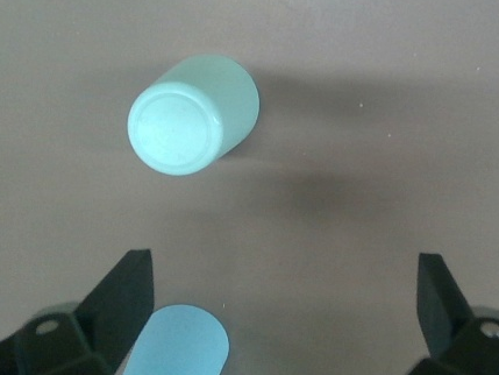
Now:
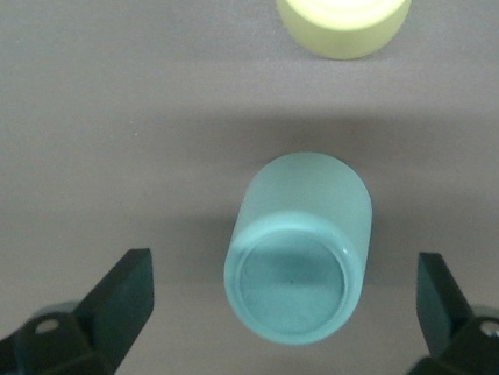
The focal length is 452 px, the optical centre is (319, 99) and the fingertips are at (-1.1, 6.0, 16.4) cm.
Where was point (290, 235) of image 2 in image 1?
[175, 97]
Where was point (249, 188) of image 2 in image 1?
[163, 75]
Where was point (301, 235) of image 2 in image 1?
[183, 99]
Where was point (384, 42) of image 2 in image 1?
out of view
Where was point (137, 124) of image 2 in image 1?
[79, 24]
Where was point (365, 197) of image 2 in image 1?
[252, 91]
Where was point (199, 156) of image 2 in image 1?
[128, 53]
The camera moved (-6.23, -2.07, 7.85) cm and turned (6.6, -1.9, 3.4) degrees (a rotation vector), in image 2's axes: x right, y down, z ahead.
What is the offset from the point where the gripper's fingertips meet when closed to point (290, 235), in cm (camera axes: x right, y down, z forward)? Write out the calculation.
Same point in image 1: (175, 97)
Lens distortion: small
Without the rotation = (175, 97) rotated by (-6.6, 1.9, -3.4) degrees = (192, 157)
Shift in x = 192 - 290 = -98 px
Pixels from centre = 192 - 319 = -127 px
Depth = (focal length * move right - pixels from centre * move ahead) / shift = (452 * (-6.23) - (-127) * 7.85) / (-98) = (-2815.96 - (-996.95)) / (-98) = -1819.01 / (-98) = 18.6 cm
Right of the camera = (x - centre x) * depth / focal length = (290 - 319) * 18.6 / 452 = -1.2 cm
Down from the camera = (y - centre y) * depth / focal length = (235 - 99) * 18.6 / 452 = 5.6 cm
Offset = (right, down, depth) - fingertips = (-1.2, 5.6, 18.6) - (-1.1, 6.0, 16.4) = (-0.1, -0.4, 2.2) cm
Is that point where the fingertips would close? no
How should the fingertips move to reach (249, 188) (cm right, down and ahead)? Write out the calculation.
Same point in image 1: (163, 75)
Lens distortion: small
Without the rotation = (163, 75) rotated by (-6.6, 1.9, -3.4) degrees = (180, 136)
Shift in x = 180 - 249 = -69 px
Pixels from centre = 180 - 319 = -139 px
Depth = (focal length * move right - pixels from centre * move ahead) / shift = (452 * (-6.23) - (-139) * 7.85) / (-69) = (-2815.96 - (-1091.15)) / (-69) = -1724.81 / (-69) = 25.0 cm
Right of the camera = (x - centre x) * depth / focal length = (249 - 319) * 25.0 / 452 = -3.9 cm
Down from the camera = (y - centre y) * depth / focal length = (188 - 99) * 25.0 / 452 = 4.9 cm
Offset = (right, down, depth) - fingertips = (-3.9, 4.9, 25.0) - (-1.1, 6.0, 16.4) = (-2.8, -1.1, 8.6) cm
Is that point where the fingertips would close? no
